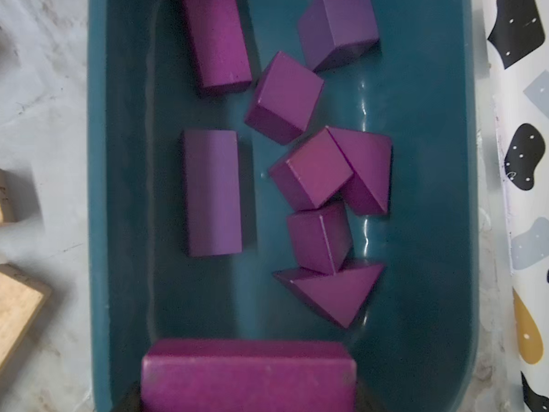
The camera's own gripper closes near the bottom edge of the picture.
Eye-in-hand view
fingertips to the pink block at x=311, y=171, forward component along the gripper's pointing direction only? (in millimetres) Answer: It's 90 millimetres.
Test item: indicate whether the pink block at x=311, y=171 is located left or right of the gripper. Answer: From what I can see, right.
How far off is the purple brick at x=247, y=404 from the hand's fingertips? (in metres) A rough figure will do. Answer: roughly 0.01 metres
